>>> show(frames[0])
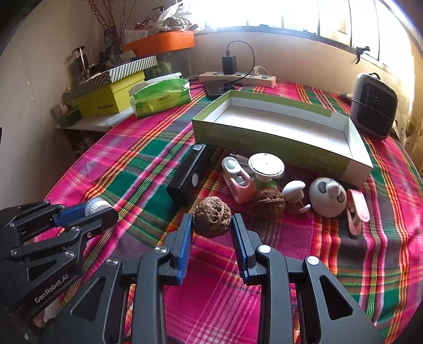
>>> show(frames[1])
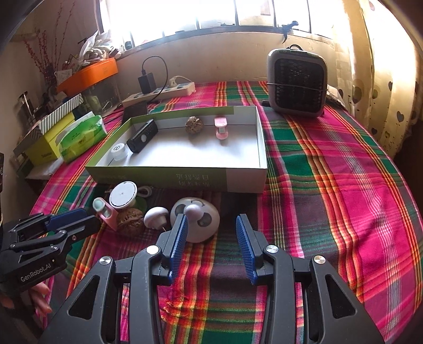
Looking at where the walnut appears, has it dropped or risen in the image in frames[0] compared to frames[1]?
dropped
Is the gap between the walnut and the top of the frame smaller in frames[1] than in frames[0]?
yes
